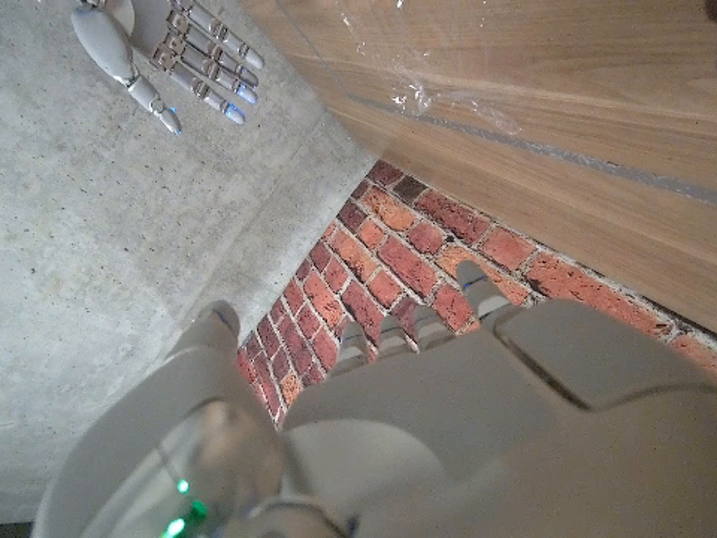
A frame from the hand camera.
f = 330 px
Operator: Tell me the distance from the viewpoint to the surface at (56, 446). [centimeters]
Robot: Estimated at 94.7 centimeters.
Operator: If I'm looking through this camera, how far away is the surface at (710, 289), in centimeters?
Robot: 36.7 centimeters.
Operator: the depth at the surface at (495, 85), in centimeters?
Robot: About 33.8 centimeters.
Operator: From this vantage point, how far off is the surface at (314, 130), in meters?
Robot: Depth: 0.915 meters.
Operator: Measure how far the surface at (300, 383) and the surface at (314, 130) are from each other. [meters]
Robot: Around 0.622 meters.
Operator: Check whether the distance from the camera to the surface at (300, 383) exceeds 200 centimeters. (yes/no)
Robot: No
